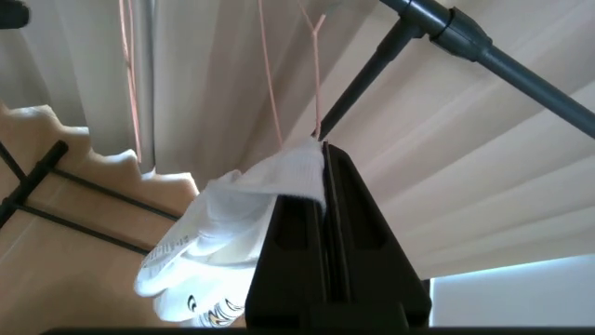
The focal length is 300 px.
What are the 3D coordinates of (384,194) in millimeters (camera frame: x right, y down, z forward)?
(291, 93, 995)

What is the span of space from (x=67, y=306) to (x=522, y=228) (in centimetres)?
150.9

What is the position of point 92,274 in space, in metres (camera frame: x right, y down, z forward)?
(-0.734, 0.387, 1.077)

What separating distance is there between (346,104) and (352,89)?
0.026 m

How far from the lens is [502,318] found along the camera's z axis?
44.04 inches

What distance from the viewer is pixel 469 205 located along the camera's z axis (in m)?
0.909

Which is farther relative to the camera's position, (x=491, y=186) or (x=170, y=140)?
(x=170, y=140)

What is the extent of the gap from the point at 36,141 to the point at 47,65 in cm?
44.6

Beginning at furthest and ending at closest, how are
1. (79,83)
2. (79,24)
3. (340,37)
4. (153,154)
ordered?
1. (153,154)
2. (79,83)
3. (79,24)
4. (340,37)

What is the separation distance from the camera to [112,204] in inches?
47.30

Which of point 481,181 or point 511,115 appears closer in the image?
point 511,115

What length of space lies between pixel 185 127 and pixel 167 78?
0.231m

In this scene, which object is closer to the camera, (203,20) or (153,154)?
(203,20)

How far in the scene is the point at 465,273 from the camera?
1.344 metres

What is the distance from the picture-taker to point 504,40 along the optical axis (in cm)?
49.5

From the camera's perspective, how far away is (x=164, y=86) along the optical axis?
2.659ft

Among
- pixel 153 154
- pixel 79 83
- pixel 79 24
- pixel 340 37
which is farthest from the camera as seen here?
pixel 153 154

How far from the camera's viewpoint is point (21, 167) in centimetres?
113.3

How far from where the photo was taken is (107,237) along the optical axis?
1.137m

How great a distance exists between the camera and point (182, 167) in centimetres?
126.4

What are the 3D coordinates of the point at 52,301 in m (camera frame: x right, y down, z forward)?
(-0.819, 0.451, 1.003)

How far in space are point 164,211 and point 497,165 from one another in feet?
3.883

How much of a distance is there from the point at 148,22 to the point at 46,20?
0.330 metres
